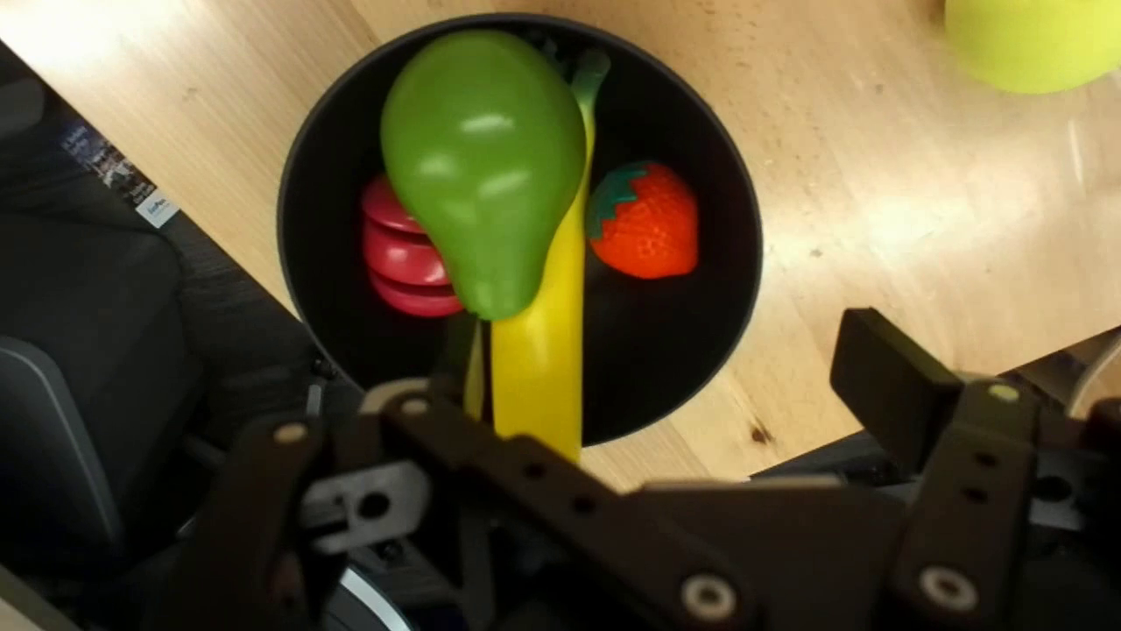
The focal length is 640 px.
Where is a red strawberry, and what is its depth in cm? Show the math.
Location: (652, 218)
Opposite edges: (642, 161), (642, 279)
Size in pixels = 279 - 161 = 118 px
Actual size ≈ 4.5 cm
Depth = focal length · actual size / size in pixels = 640 · 4.5 / 118 = 24.4 cm
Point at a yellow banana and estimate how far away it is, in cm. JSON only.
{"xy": [539, 367], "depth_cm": 25.1}
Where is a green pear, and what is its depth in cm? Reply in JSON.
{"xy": [485, 158], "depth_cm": 18.7}
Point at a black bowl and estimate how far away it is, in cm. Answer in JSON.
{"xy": [674, 350], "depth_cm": 27.3}
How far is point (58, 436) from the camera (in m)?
0.998
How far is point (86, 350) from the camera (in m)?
1.009
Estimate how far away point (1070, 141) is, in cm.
26.6
